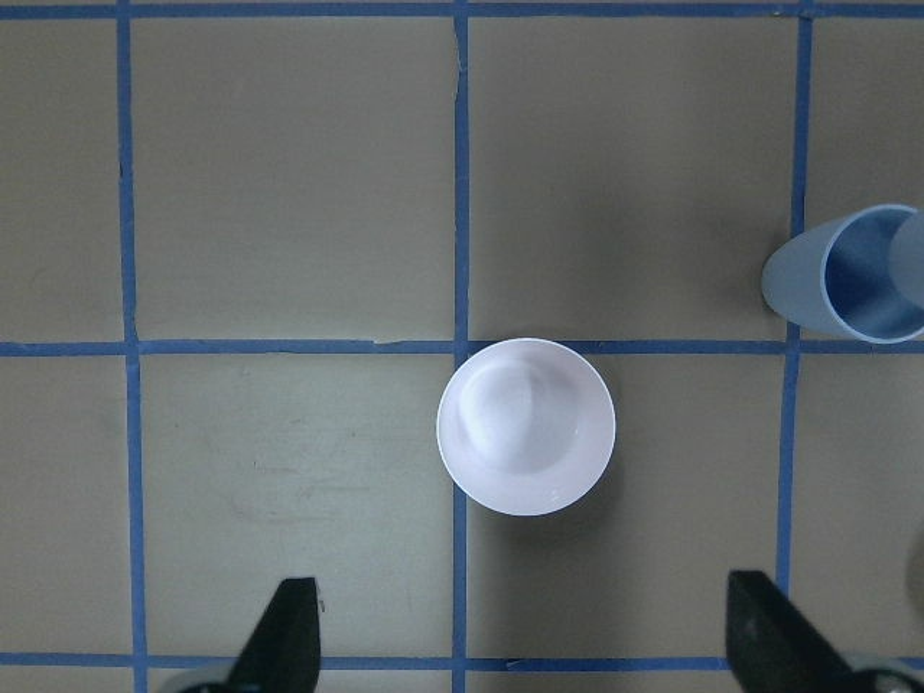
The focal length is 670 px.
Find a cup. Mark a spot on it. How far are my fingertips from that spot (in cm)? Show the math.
Where the fingertips would meet: at (517, 589), depth ≈ 16.0 cm
Cup: at (858, 259), depth ≈ 44.8 cm
Ahead = object depth − fingertip depth = 44.8 − 16.0 = 28.8 cm
Right of the fingertips ≈ 25.1 cm
Down from the fingertips ≈ -11.8 cm
Total distance = √(ahead² + right² + down²) = √(28.8² + 25.1² + (-11.8)²) = 40.0 cm
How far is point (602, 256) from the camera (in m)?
0.484
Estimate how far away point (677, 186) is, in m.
0.480
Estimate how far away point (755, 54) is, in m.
0.473
